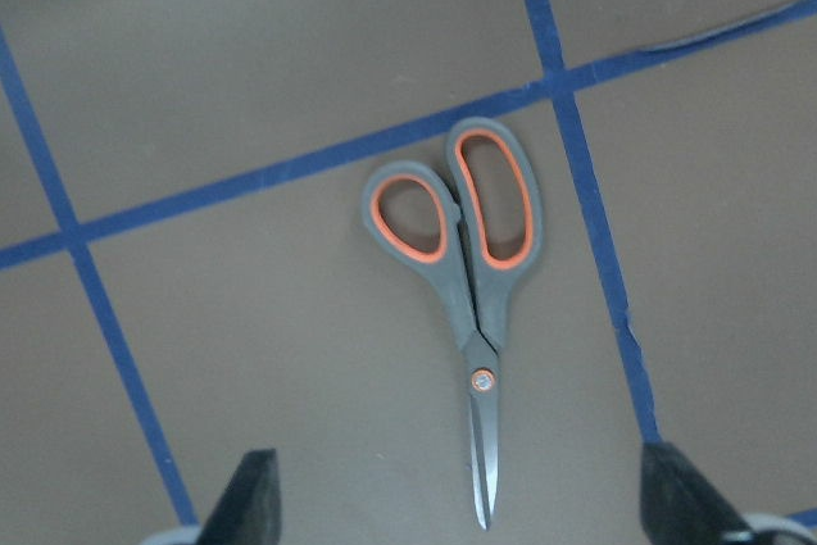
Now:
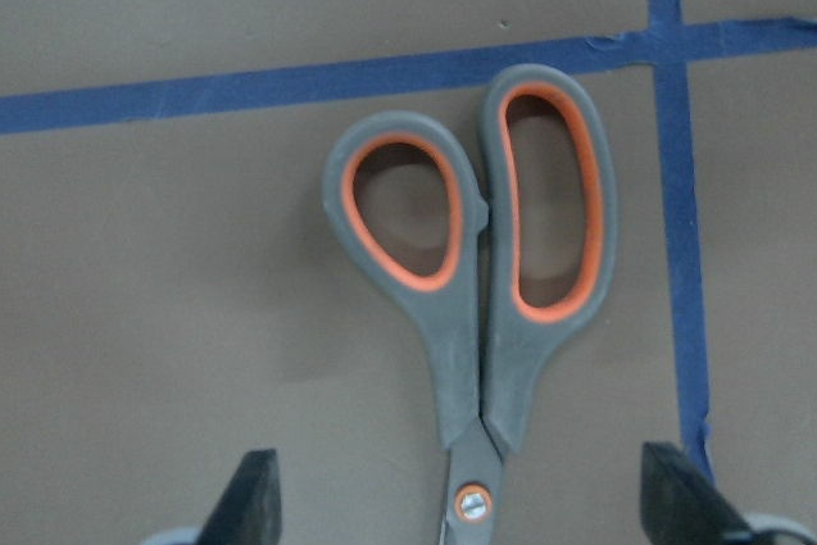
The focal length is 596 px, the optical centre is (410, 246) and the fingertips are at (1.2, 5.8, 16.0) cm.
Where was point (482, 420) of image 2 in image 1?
[480, 331]
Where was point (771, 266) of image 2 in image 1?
[654, 208]
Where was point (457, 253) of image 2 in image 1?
[445, 237]
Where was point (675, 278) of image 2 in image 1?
[590, 226]
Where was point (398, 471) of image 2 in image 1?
[436, 367]
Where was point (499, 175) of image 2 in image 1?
[462, 187]
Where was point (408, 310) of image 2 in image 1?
[422, 275]
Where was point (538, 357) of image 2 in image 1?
[505, 289]
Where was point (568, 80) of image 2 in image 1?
[494, 123]
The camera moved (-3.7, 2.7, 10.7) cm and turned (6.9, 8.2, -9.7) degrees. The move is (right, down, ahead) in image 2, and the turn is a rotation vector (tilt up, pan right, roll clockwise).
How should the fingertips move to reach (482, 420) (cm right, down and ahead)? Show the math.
Same point in image 1: (480, 331)
Lens distortion: small
Corrected for the turn = (480, 331) rotated by (-6.9, -8.2, 9.7) degrees = (374, 409)
Parallax in x = 374 − 482 = -108 px
Pixels from centre = 374 − 410 = -36 px
Depth = (focal length × move right − pixels from centre × move ahead) / parallax = (596 × (-3.7) − (-36) × 10.7) / (-108) = (-2205.2 − (-385.2)) / (-108) = -1820 / (-108) = 16.9 cm
Right of the camera = (x − centre x) × depth / focal length = (482 − 410) × 16.9 / 596 = 2.0 cm
Down from the camera = (y − centre y) × depth / focal length = (420 − 246) × 16.9 / 596 = 4.9 cm
Offset = (right, down, depth) − fingertips = (2.0, 4.9, 16.9) − (1.2, 5.8, 16.0) = (0.8, -0.9, 0.9) cm
Between the fingers? maybe
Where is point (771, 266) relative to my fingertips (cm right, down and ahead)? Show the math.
Same point in image 1: (654, 208)
Lens distortion: small
Corrected for the turn = (654, 208) rotated by (-6.9, -8.2, 9.7) degrees = (557, 313)
Parallax in x = 557 − 771 = -214 px
Pixels from centre = 557 − 410 = 147 px
Depth = (focal length × move right − pixels from centre × move ahead) / parallax = (596 × (-3.7) − 147 × 10.7) / (-214) = (-2205.2 − 1572.9) / (-214) = -3778.1 / (-214) = 17.7 cm
Right of the camera = (x − centre x) × depth / focal length = (771 − 410) × 17.7 / 596 = 10.7 cm
Down from the camera = (y − centre y) × depth / focal length = (266 − 246) × 17.7 / 596 = 0.6 cm
Offset = (right, down, depth) − fingertips = (10.7, 0.6, 17.7) − (1.2, 5.8, 16.0) = (9.5, -5.2, 1.7) cm
Between the fingers? no
